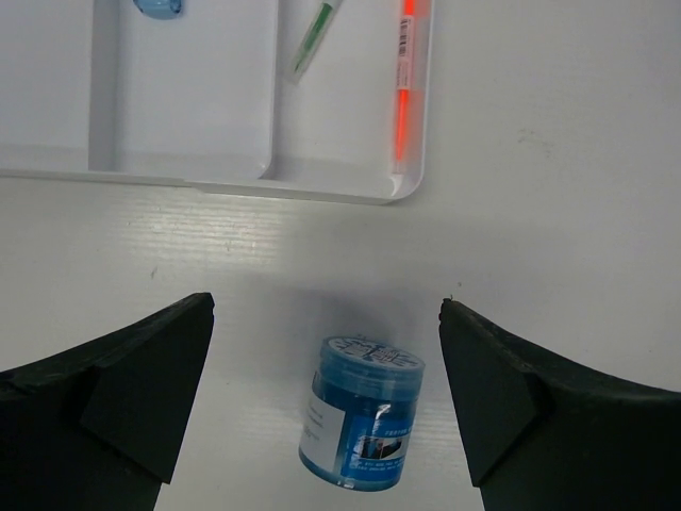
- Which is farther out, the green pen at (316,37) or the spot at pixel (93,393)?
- The green pen at (316,37)
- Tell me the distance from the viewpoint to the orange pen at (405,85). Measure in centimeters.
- 27.3 centimeters
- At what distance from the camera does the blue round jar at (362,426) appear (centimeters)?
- 22.4 centimeters
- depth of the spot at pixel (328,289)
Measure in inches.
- 11.1 inches
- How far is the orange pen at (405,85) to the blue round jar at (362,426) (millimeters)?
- 212 millimeters
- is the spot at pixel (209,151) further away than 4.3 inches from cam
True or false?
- True
